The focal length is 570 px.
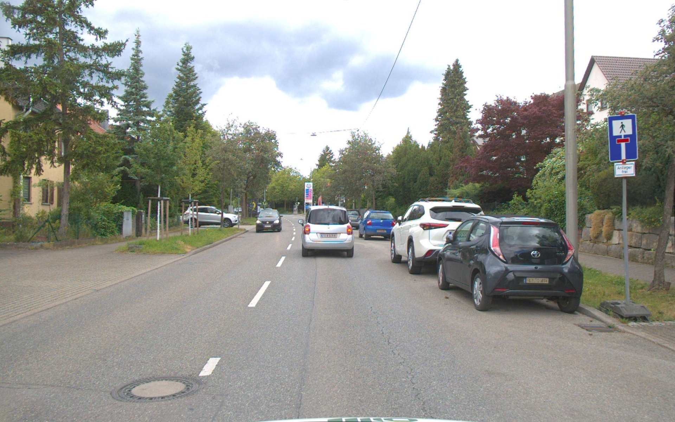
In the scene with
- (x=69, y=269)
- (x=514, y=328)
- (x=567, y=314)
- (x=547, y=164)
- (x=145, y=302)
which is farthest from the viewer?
(x=547, y=164)

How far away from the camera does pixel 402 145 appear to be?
60.9m

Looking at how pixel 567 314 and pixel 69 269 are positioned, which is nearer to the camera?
pixel 567 314

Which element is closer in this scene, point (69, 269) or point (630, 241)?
point (69, 269)

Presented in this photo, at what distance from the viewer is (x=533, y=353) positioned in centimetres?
624

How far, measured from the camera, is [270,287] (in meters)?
11.3

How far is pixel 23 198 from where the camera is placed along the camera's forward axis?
29.0m

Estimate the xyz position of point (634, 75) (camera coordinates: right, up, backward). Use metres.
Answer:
(5.55, 2.40, -10.83)

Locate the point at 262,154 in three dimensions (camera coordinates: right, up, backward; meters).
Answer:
(-8.53, 5.34, -60.10)

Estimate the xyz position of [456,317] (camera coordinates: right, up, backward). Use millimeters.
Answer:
(1666, -1540, -8371)

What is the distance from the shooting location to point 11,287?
446 inches

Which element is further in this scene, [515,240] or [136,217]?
[136,217]

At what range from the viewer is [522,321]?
8.16 metres

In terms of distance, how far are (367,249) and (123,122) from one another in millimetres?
17785

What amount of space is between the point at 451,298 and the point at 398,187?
39.9 meters

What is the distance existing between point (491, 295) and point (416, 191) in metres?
36.3

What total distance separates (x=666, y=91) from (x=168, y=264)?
13.3m

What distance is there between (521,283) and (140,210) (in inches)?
980

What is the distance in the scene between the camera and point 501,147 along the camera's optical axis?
27246 mm

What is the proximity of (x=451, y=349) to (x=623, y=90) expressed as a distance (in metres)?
6.58

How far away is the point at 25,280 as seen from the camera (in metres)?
12.5

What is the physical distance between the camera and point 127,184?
32683 millimetres

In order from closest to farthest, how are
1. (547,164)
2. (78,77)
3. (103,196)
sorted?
1. (78,77)
2. (547,164)
3. (103,196)
